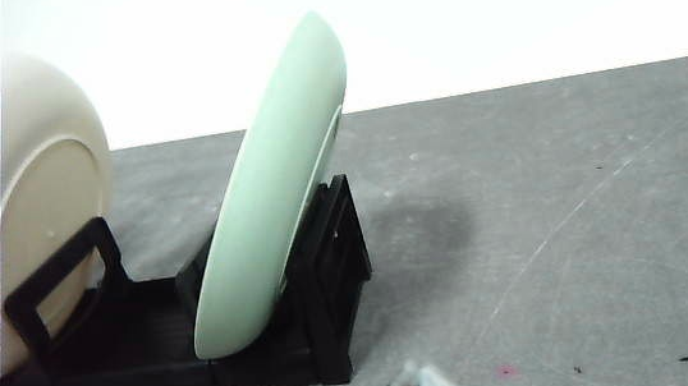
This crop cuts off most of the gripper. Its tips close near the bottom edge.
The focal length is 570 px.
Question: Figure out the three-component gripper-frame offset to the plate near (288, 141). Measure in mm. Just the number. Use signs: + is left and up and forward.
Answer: +55, +35, +134

